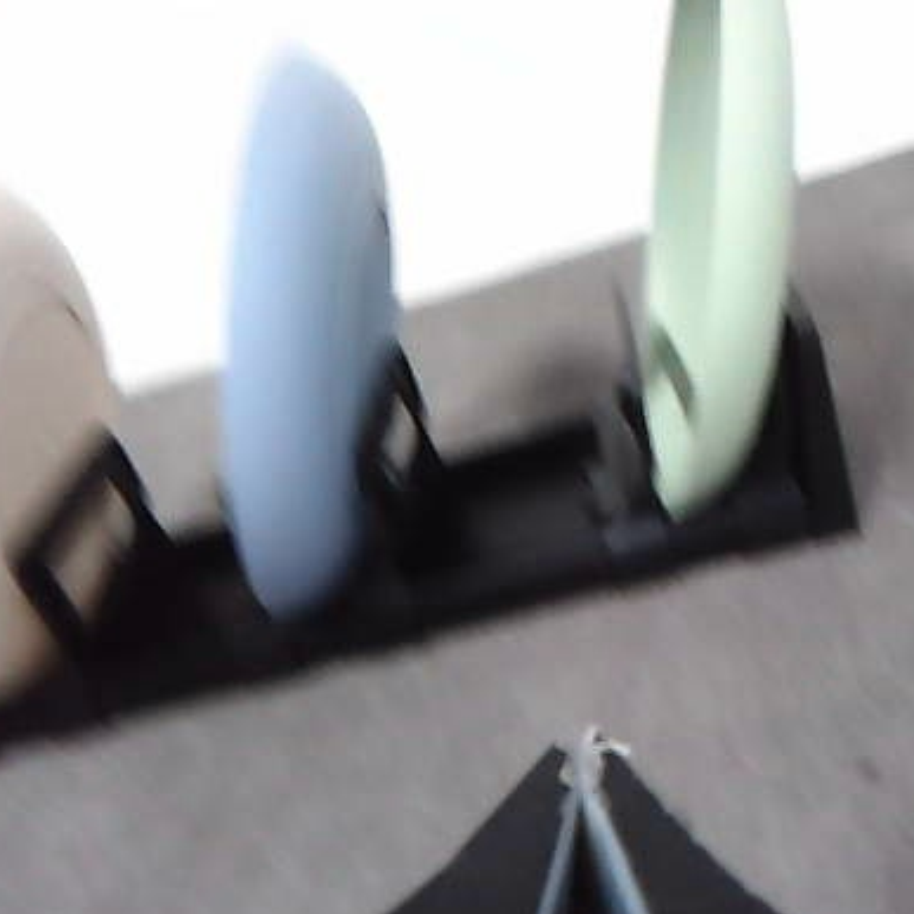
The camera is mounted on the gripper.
**Question:** left/right distance from the fingertips to the blue plate seen at (x=315, y=308)
**Answer:** Left 8.4 cm

**Question:** How far is the blue plate seen at (x=315, y=308) beyond where the jaws currently end, along the gripper axis?
**Answer:** About 21.6 cm

